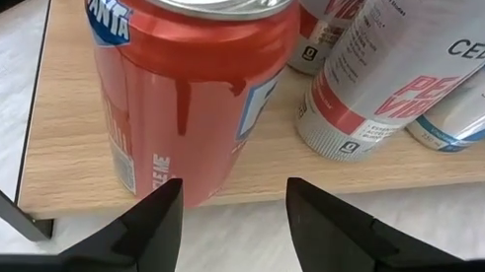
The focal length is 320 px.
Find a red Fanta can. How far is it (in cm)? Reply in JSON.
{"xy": [193, 14], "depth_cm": 7.4}
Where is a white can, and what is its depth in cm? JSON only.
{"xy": [432, 27], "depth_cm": 12.1}
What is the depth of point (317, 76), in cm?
19.2
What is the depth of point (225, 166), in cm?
13.8
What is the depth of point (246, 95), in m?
0.093
